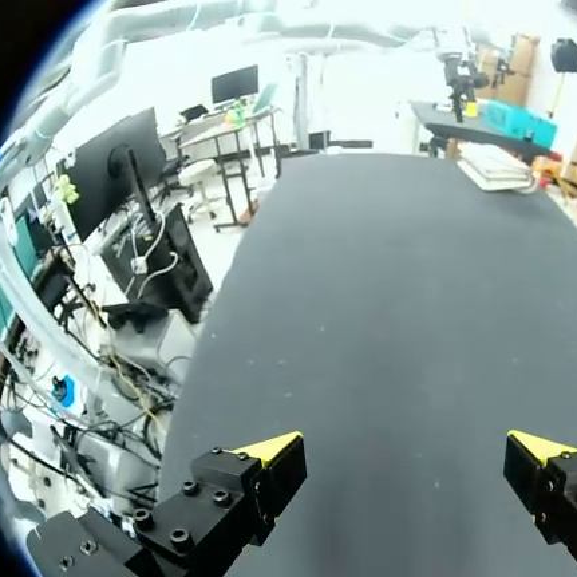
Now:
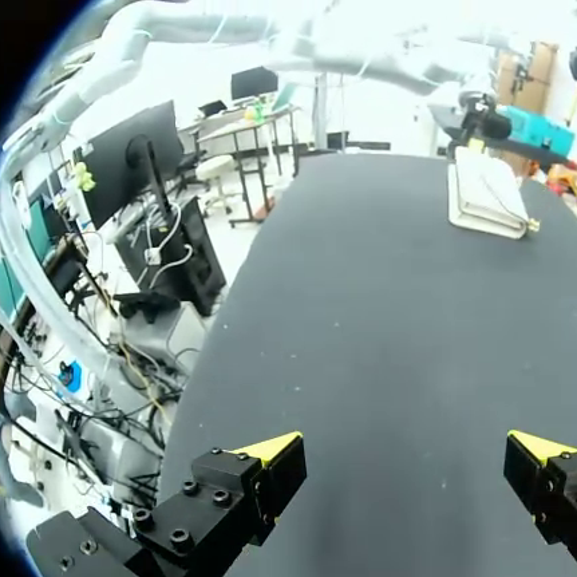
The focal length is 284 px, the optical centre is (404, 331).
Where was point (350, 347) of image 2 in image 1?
[339, 348]
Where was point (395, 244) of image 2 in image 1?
[380, 242]
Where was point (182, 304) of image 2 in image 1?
[170, 312]
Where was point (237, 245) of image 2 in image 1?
[223, 250]
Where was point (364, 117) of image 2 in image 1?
[346, 115]
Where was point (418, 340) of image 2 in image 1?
[407, 338]
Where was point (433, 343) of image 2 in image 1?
[422, 340]
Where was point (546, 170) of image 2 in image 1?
[530, 162]
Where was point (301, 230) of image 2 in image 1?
[286, 233]
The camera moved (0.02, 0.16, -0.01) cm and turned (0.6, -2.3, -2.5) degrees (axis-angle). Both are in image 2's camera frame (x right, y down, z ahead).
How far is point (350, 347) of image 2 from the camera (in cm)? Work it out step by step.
Same point in image 1: (339, 348)
Lens distortion: small
With the camera's turn undone = (339, 348) rotated by (-0.6, 2.3, 2.5) degrees = (350, 348)
Parallax in y = 348 - 347 = 1 px, too small to triangulate
Depth ~ 29.6 cm
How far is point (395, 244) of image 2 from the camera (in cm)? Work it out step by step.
Same point in image 1: (380, 242)
Lens distortion: small
With the camera's turn undone = (380, 242) rotated by (-0.6, 2.3, 2.5) degrees = (395, 245)
Parallax in y = 245 - 244 = 1 px, too small to triangulate
Depth ~ 41.5 cm
